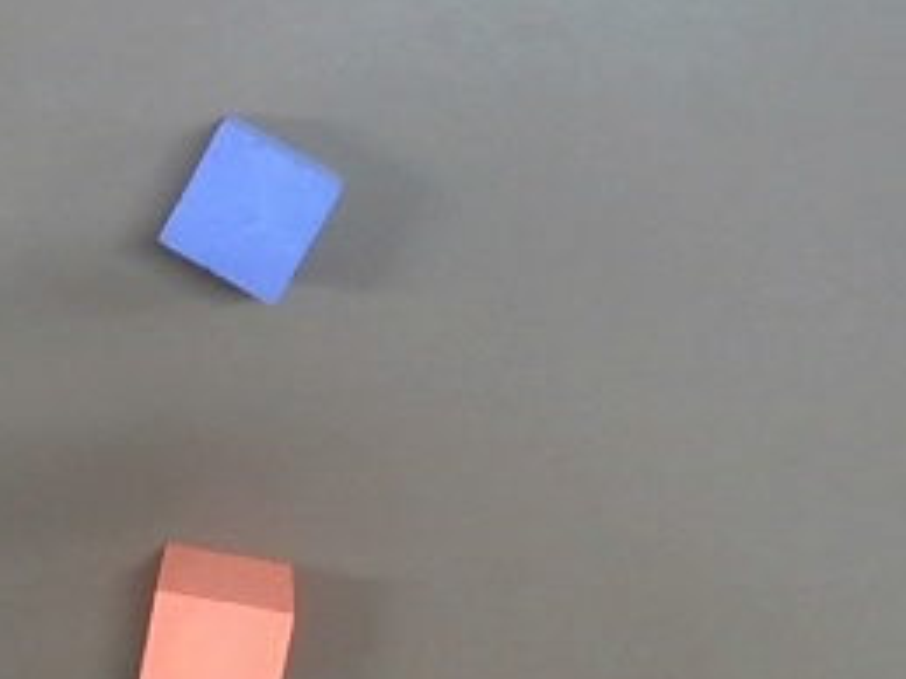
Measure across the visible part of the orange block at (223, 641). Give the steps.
Real size ≈ 6.4 cm
Edge pixels: (147, 628), (288, 653)
Size in the image = sqrt((288 - 147)^2 + (653 - 628)^2) = 143 px
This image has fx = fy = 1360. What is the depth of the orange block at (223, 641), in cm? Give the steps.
Distance = focal length * real size / size in the image = 1360 * 6.4 / 143 = 60.9 cm
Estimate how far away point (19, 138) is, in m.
0.625
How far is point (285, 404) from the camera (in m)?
0.643
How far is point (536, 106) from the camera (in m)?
0.622
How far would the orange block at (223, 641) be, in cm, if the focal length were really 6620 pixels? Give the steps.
Distance = focal length * real size / size in the image = 6620 * 6.4 / 143 = 296.3 cm
